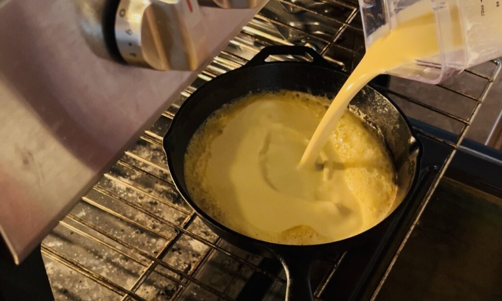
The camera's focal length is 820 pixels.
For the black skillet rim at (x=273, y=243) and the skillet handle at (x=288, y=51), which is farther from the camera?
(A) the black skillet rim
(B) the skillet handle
B
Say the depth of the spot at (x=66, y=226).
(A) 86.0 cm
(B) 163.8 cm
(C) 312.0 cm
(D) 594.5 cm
A
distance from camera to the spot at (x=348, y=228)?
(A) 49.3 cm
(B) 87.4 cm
B
